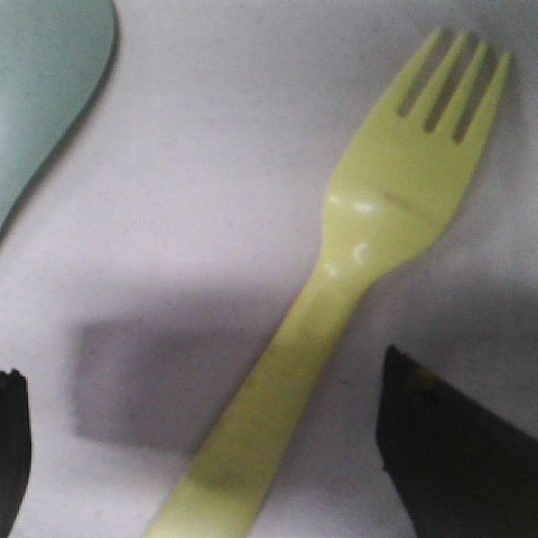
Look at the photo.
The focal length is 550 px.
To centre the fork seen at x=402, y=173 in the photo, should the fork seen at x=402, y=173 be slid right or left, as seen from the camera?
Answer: Left
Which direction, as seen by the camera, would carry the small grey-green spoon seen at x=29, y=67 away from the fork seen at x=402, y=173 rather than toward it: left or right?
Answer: Left
